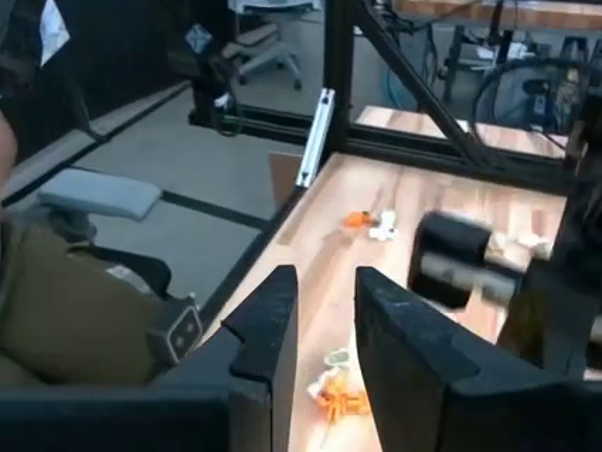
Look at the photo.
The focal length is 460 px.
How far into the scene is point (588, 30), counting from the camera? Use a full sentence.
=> The camera is separated from point (588, 30) by 132.6 cm.
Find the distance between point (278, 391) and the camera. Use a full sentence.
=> From where the picture was taken, point (278, 391) is about 6.8 cm away.
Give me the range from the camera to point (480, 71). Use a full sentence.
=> Point (480, 71) has a depth from the camera of 262.6 cm.
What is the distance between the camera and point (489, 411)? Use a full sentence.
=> From the viewpoint of this photo, point (489, 411) is 5.2 cm away.
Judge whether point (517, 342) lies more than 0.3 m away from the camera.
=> No
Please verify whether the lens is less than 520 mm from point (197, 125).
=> No
